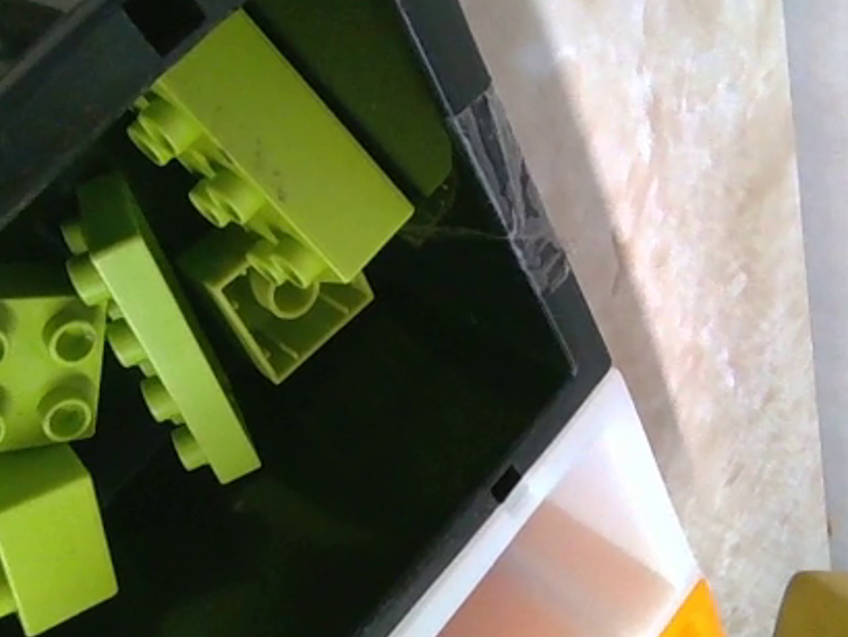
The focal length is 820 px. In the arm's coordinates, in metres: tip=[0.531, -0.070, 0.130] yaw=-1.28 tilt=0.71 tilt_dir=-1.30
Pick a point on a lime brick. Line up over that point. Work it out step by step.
Lime brick: pixel (233, 113)
Going straight down, the gripper lands at: (74, 337)
Gap right in the image: about 0.025 m
Gap up in the image: about 0.042 m
Image right, in the arm's axes = (cos(yaw), sin(yaw)) = (cos(-1.28), sin(-1.28)) = (0.287, -0.958)
Image up, in the arm's axes = (-sin(yaw), cos(yaw)) = (0.958, 0.287)
Move = gap right * image right + gap up * image up = 0.025 * (0.287, -0.958) + 0.042 * (0.958, 0.287) = (0.047, -0.012) m
Target = tip + move = (0.531, -0.070) + (0.047, -0.012) = (0.578, -0.082) m
Length of the move = sqrt(0.047^2 + (-0.012)^2) = 0.049 m
Lined up to begin with (within 0.02 m)? 0.049 >= 0.02, so no
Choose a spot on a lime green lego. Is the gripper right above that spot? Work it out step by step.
Lime green lego: pixel (25, 509)
Going straight down, the gripper lands at: (74, 337)
Gap right in the image: about -0.017 m
Gap up in the image: about -0.027 m
Image right, in the arm's axes = (cos(yaw), sin(yaw)) = (cos(-1.28), sin(-1.28)) = (0.287, -0.958)
Image up, in the arm's axes = (-sin(yaw), cos(yaw)) = (0.958, 0.287)
Move = gap right * image right + gap up * image up = -0.017 * (0.287, -0.958) + (-0.027) * (0.958, 0.287) = (-0.031, 0.009) m
Target = tip + move = (0.531, -0.070) + (-0.031, 0.009) = (0.500, -0.061) m
Length of the move = sqrt((-0.031)^2 + 0.009^2) = 0.032 m
Lined up (within 0.02 m)? 0.032 >= 0.02, so no
